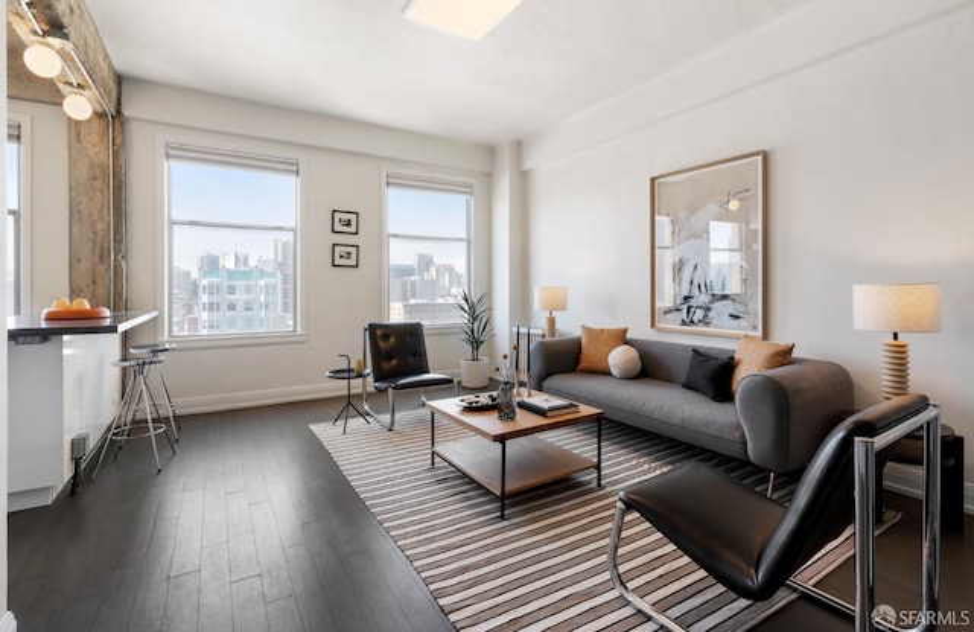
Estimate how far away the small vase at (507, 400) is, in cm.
273.6
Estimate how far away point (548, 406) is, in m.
2.84
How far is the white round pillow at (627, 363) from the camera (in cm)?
382.3
